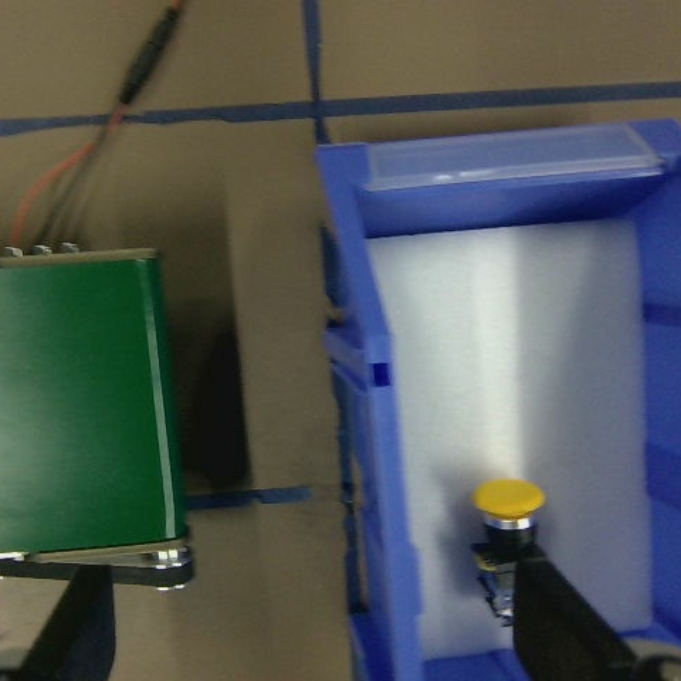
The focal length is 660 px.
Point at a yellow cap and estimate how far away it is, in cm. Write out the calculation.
Pixel: (508, 500)
Endpoints: (473, 500), (544, 500)
Apparent size = 544 − 473 = 71 px
Physical size ≈ 3.9 cm
Distance from the camera = focal length × physical size ÷ apparent size = 660 × 3.9 ÷ 71 = 36.3 cm
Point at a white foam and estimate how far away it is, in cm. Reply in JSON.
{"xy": [515, 319], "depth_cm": 39.0}
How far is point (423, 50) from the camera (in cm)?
39.9
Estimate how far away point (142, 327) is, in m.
0.345
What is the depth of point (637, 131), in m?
0.356
